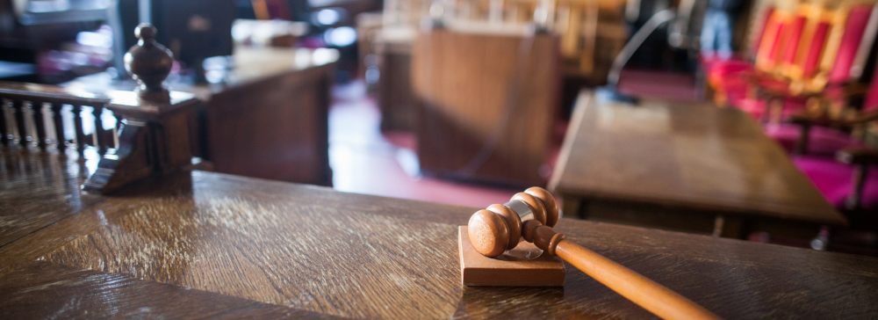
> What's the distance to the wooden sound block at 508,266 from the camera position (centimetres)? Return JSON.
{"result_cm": 62.2}
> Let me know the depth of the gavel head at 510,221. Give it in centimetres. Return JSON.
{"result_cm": 62.1}
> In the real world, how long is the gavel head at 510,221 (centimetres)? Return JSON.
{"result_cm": 9.5}
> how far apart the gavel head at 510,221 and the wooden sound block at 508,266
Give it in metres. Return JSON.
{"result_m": 0.046}
